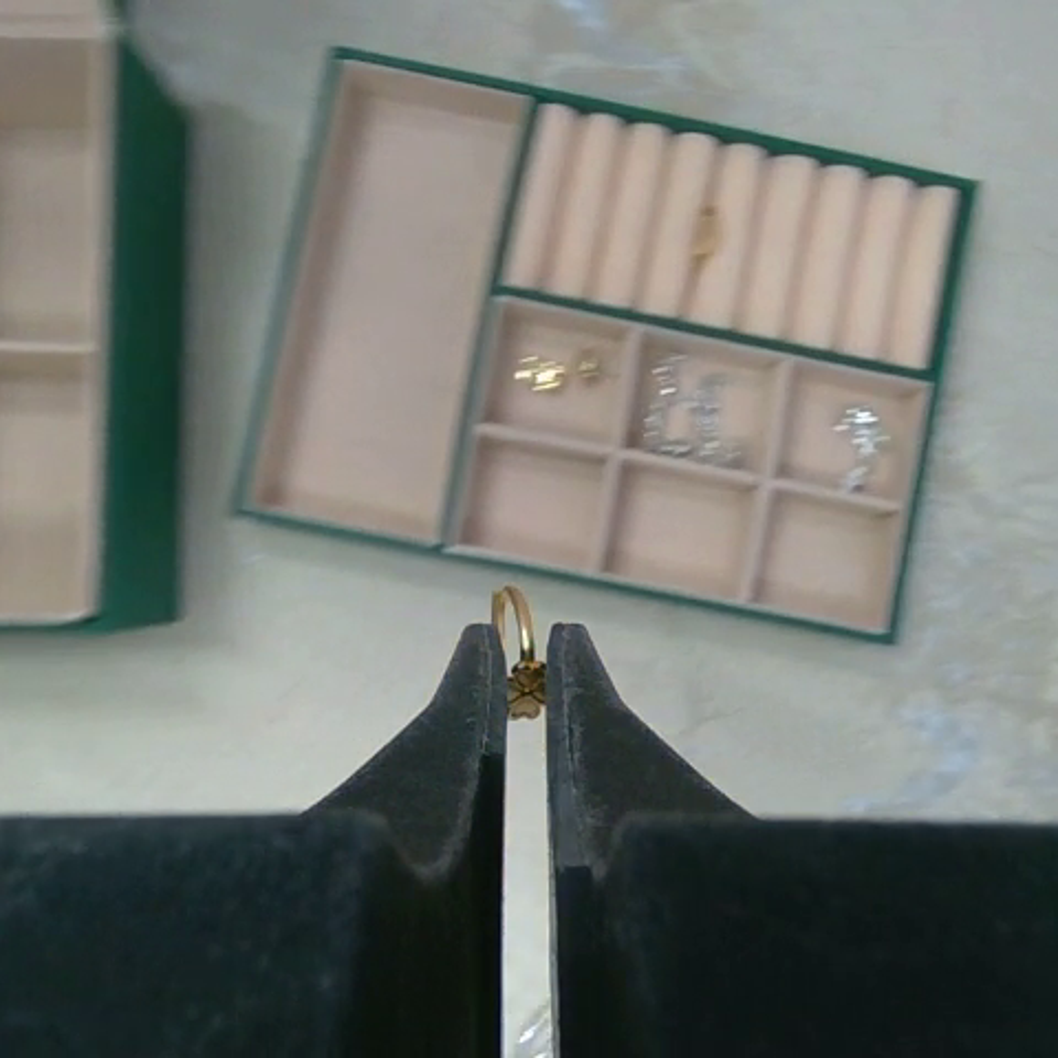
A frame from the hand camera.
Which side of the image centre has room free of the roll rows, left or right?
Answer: Left.
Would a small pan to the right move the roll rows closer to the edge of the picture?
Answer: No.
